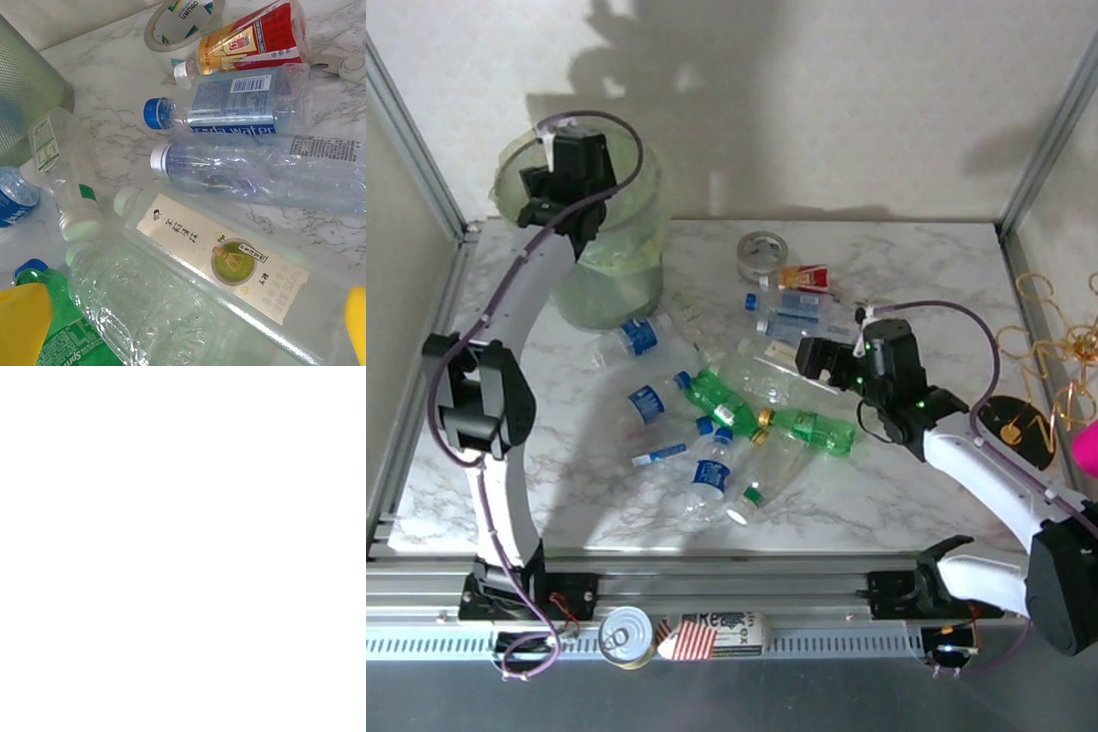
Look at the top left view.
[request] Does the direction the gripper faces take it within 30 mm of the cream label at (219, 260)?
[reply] No
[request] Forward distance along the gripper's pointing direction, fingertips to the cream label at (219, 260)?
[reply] Roughly 84 mm
